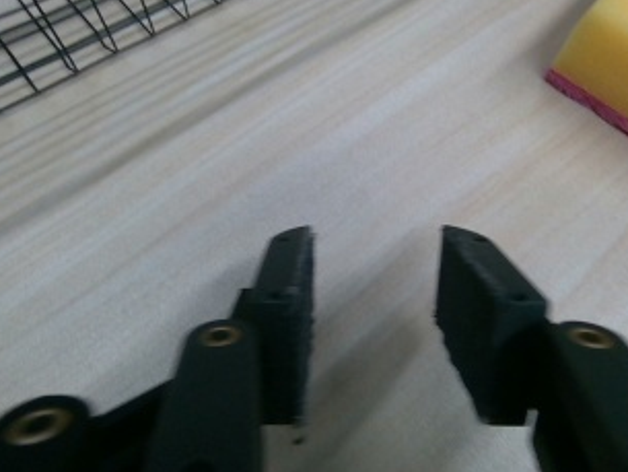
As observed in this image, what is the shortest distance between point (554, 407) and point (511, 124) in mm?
106

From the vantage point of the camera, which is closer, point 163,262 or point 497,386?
point 497,386

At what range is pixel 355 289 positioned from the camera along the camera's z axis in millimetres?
122

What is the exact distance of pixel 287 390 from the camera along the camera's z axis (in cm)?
7.5

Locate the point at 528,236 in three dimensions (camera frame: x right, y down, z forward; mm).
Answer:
(64, 0, 129)

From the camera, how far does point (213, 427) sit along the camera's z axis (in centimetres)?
5.2

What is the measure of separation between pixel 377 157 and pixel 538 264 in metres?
0.057

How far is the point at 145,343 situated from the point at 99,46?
10.2 cm

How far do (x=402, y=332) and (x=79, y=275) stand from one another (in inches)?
3.45

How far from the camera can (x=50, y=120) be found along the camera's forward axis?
0.141 meters

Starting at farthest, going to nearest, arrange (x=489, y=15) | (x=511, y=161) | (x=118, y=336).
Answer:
(x=489, y=15), (x=511, y=161), (x=118, y=336)

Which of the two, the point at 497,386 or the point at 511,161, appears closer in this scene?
the point at 497,386

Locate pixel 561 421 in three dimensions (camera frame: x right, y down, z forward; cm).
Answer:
(3.6, 2.7, 6.2)

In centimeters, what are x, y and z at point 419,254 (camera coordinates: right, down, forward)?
(3.0, 0.5, 12.6)

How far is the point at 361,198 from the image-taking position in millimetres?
133

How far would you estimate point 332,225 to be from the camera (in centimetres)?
12.9

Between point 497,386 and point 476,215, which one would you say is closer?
point 497,386

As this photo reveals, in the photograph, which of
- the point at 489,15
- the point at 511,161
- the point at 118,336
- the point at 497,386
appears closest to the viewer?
the point at 497,386

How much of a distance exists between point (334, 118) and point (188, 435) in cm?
11.2

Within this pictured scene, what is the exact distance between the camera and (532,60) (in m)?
0.155

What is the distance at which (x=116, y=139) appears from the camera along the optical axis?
0.455 feet

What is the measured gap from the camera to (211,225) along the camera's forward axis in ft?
0.422

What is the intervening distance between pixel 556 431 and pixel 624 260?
0.087 meters
